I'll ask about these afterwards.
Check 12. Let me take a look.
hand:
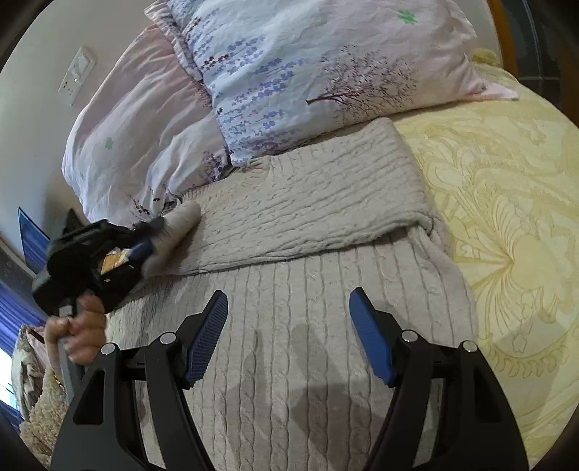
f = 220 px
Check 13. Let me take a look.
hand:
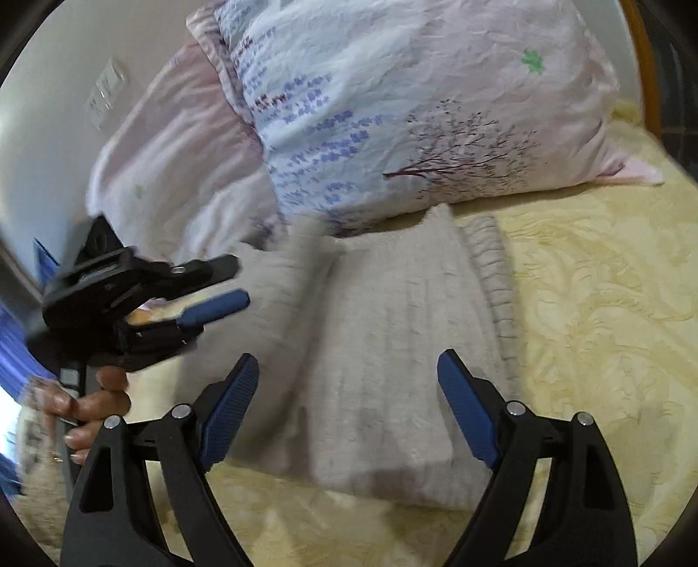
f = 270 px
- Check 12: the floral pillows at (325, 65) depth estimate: 8 in
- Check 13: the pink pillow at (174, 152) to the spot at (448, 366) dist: 15 in
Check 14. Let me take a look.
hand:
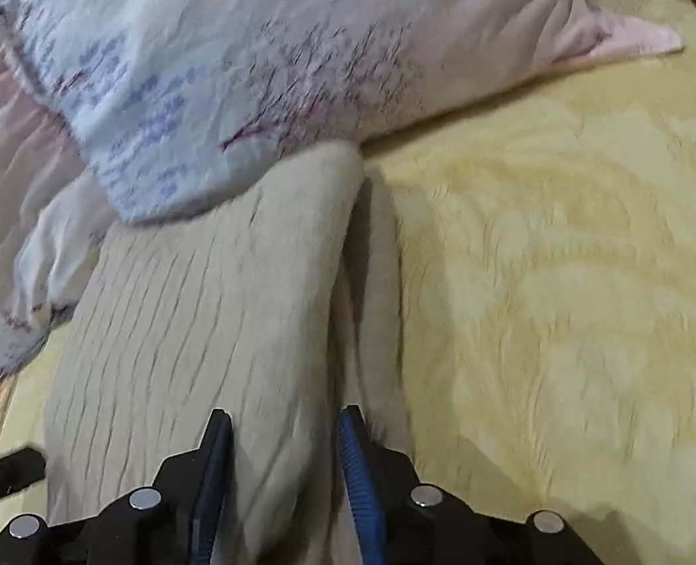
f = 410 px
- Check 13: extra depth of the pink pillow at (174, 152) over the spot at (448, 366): 7 in
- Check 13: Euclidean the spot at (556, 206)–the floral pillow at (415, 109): 6 in
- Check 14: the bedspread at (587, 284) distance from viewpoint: 6 in
